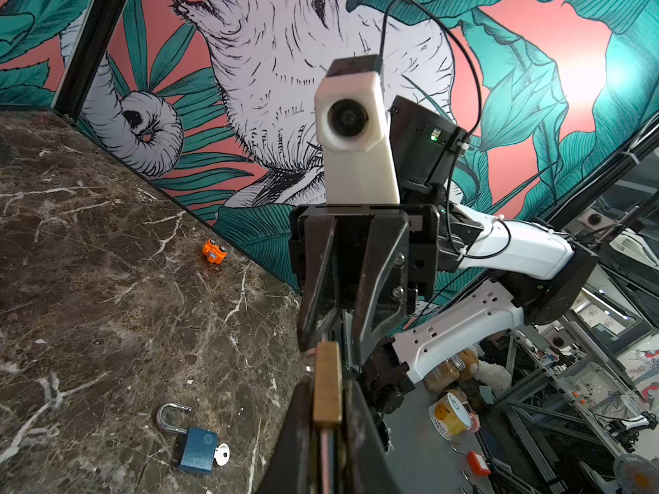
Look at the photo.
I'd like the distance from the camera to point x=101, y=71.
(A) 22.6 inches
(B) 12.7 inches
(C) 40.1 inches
A

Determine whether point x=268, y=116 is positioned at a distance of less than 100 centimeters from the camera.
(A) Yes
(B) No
A

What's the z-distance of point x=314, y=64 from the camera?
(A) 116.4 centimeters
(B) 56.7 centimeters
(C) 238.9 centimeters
B

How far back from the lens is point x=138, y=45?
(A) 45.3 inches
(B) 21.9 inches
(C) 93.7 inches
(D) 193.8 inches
B

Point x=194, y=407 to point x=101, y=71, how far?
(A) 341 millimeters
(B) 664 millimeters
B

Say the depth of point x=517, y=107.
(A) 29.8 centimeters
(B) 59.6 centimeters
B

